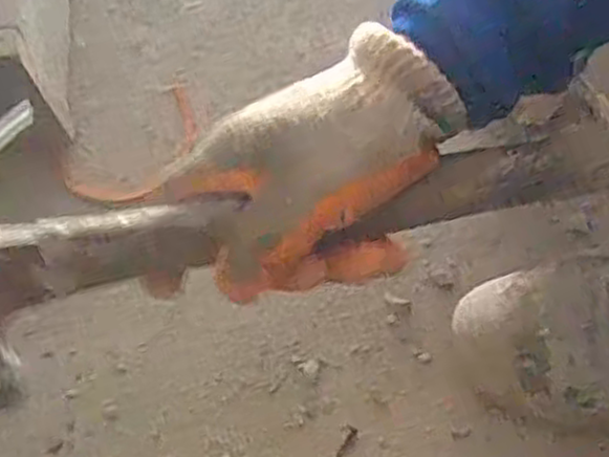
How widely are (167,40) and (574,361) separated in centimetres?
40.0

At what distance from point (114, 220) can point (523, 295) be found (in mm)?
316

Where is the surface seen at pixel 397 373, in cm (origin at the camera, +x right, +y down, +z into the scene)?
(6.8, 10.6, 58.5)

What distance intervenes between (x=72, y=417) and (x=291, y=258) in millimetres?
307

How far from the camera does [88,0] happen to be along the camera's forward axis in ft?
2.157

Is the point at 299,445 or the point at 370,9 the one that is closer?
the point at 299,445

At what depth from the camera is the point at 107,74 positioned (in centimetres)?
64.6

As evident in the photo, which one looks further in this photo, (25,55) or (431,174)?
(25,55)

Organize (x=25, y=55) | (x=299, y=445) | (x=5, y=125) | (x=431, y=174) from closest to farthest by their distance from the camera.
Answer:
(x=5, y=125) < (x=431, y=174) < (x=25, y=55) < (x=299, y=445)

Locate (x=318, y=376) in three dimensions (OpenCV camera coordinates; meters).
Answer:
(0.010, 0.108, 0.582)

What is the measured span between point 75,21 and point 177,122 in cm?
12.7

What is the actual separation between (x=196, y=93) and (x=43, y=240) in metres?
0.334

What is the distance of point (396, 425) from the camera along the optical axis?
1.886ft

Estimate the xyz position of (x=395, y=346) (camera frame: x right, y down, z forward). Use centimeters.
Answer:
(6.7, 8.7, 59.0)

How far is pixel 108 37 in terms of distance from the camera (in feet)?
2.137

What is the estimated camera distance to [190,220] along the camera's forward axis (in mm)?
346

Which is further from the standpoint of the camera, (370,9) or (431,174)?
(370,9)

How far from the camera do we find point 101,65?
2.124 ft

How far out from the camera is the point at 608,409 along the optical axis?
534 mm

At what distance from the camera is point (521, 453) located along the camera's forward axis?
0.580 metres

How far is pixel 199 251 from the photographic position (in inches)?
13.81

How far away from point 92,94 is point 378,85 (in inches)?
14.63

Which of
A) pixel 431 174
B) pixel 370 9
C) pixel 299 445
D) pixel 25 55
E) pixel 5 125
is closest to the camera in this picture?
pixel 5 125
